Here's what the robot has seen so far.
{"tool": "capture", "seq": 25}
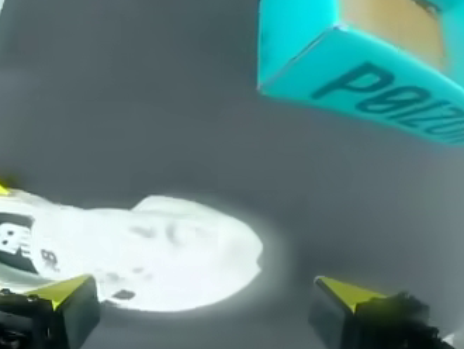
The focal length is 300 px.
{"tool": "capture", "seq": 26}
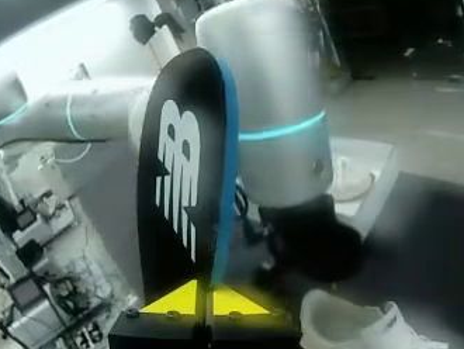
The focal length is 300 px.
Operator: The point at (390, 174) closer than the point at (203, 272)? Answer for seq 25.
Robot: No.
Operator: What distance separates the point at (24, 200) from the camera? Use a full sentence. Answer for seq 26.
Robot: The camera sees the point at (24, 200) at a depth of 3122mm.
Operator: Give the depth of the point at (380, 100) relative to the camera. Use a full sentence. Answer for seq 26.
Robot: The estimated depth of the point at (380, 100) from the camera is 2853mm.
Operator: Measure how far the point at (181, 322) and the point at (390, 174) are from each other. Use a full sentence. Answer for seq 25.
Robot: The 3D distance between the point at (181, 322) and the point at (390, 174) comes to 328mm.
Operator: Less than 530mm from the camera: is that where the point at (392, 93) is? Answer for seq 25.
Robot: Yes.
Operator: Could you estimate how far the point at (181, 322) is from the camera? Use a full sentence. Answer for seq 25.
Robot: The point at (181, 322) has a depth from the camera of 290mm.
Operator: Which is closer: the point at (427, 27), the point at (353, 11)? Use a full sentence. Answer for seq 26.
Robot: The nearer to the camera, of the point at (427, 27) and the point at (353, 11), is the point at (427, 27).
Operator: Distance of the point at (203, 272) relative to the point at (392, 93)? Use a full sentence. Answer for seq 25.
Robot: Measured in 3D, the distance from the point at (392, 93) to the point at (203, 272) is 251mm.
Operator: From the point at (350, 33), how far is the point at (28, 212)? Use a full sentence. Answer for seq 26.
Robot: Going straight from the point at (350, 33) to the point at (28, 212) covers 5500mm.
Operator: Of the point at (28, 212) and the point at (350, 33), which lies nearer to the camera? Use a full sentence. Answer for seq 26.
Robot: Comparing how far the point at (28, 212) and the point at (350, 33) are from the camera, the nearer is the point at (28, 212).
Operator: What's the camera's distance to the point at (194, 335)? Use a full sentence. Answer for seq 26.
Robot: In camera coordinates, the point at (194, 335) has a depth of 74mm.
